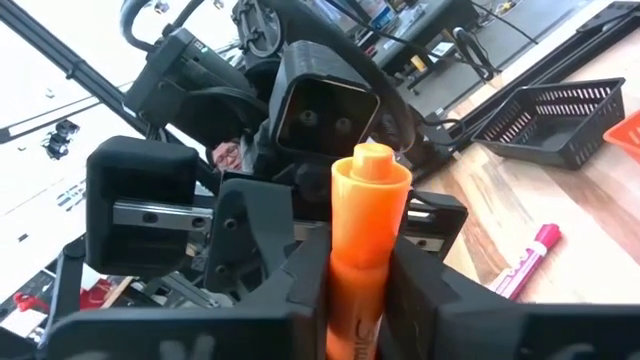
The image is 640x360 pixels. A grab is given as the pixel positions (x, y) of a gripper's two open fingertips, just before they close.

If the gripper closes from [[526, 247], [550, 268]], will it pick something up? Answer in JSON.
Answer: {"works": true}

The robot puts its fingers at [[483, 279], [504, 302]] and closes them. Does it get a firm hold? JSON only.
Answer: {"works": false, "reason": "slips"}

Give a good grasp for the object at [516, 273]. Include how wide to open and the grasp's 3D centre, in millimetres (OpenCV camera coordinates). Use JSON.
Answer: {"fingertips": [[515, 256], [551, 272]], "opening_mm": 43, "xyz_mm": [226, 88, 344]}

